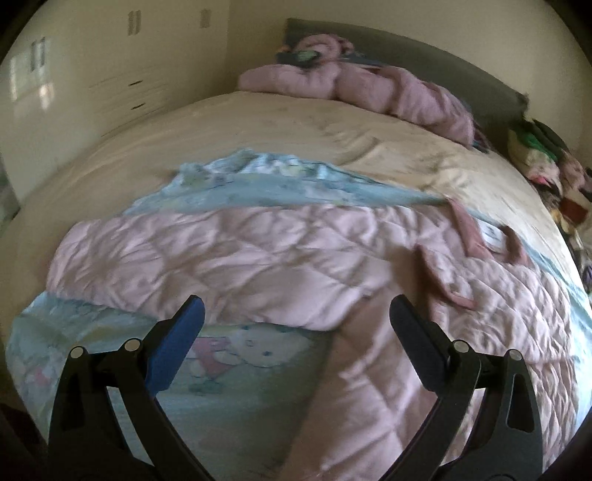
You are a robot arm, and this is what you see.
Between the point at (142, 199) and the sleeve at (167, 259), the one lying at greater depth is the point at (142, 199).
In camera coordinates, the point at (231, 346) has a depth of 7.9 inches.
The point at (221, 61) is at a depth of 69.3 inches.
The point at (375, 66) is at a depth of 40.9 inches.
The estimated distance from the sleeve at (167, 259) to the point at (240, 86) is 48.4 inches.
The point at (443, 276) has a depth from the camera of 8.5 inches.
The point at (424, 411) is at a depth of 5.3 inches.
The estimated depth of the point at (240, 86) from the camera is 42.1 inches.
